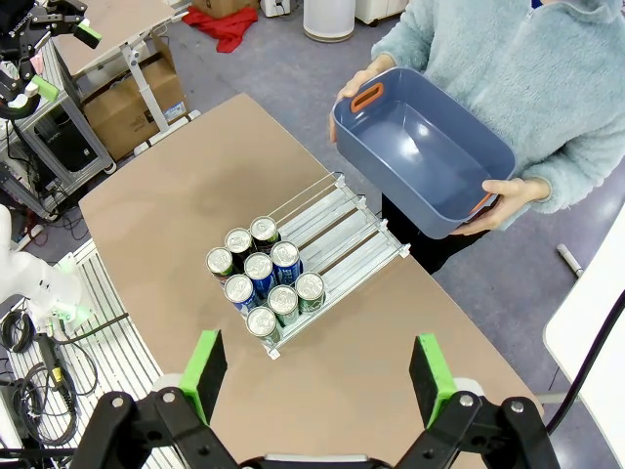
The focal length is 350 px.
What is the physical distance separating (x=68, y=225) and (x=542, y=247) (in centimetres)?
284.8

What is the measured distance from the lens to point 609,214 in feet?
5.99

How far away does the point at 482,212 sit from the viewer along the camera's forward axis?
0.55m

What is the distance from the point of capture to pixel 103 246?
793mm

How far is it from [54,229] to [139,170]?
143.6 centimetres

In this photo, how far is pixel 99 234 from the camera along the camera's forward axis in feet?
2.65

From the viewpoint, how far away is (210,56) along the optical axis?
91.41 inches

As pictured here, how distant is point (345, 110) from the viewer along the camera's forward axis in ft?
1.93

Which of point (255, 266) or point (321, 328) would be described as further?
point (321, 328)

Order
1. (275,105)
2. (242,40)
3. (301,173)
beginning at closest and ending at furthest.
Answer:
1. (301,173)
2. (275,105)
3. (242,40)

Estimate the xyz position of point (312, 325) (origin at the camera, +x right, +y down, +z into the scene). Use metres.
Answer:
(0.004, 0.174, 0.717)

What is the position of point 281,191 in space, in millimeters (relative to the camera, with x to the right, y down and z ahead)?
(-71, -122, 845)

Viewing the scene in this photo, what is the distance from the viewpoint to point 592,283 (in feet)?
2.43

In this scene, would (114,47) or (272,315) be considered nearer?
(272,315)

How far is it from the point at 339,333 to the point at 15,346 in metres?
1.00

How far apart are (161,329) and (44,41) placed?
2.023ft

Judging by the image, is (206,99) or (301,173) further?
(206,99)

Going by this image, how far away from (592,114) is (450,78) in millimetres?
267

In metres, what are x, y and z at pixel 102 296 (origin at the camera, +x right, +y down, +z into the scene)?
(-0.604, 0.157, 0.883)

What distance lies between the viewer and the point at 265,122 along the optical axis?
937 mm

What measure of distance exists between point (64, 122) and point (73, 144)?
26.0 cm

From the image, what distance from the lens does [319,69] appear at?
223.6 centimetres

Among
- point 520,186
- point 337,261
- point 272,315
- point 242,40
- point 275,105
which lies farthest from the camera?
point 242,40
